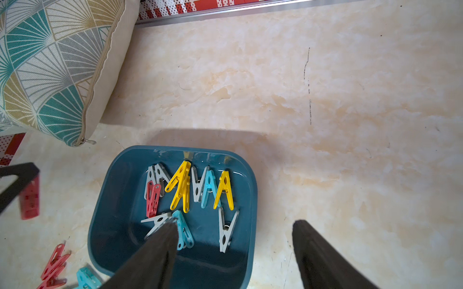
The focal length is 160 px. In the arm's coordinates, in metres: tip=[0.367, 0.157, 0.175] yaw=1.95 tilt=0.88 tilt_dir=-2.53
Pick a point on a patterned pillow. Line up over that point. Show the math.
Patterned pillow: pixel (55, 34)
Where the gripper would land: (261, 222)
Error right in the image ≈ -0.323 m
Error up in the image ≈ 0.278 m
Image right, in the arm's axes = (cos(yaw), sin(yaw)) = (cos(1.95), sin(1.95)) = (-0.370, 0.929)
Image up, in the arm's axes = (-sin(yaw), cos(yaw)) = (-0.929, -0.370)
Move = error right × image right + error up × image up = -0.323 × (-0.370, 0.929) + 0.278 × (-0.929, -0.370) = (-0.139, -0.403) m
Goal = tip + move = (0.367, 0.157) + (-0.139, -0.403) = (0.228, -0.246) m
Distance to move = √((-0.139)² + (-0.403)²) = 0.426 m
Lined up to begin with (within 0.02 m)? 0.426 ≥ 0.02, so no
